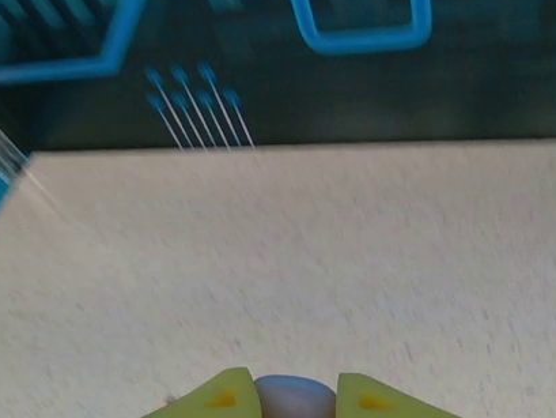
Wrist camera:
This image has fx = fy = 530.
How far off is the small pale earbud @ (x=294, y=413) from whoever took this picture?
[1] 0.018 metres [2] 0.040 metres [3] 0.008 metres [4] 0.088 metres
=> [4]
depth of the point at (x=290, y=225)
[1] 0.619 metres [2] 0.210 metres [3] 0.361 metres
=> [1]
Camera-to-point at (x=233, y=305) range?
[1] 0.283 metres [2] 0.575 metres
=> [2]
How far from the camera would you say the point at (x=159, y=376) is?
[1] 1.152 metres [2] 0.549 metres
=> [2]
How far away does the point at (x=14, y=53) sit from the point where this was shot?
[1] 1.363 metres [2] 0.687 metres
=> [2]
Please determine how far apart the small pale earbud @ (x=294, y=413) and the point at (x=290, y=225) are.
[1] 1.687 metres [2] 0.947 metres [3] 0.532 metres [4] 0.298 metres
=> [3]
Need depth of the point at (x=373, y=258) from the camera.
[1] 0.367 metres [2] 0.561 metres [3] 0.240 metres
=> [2]
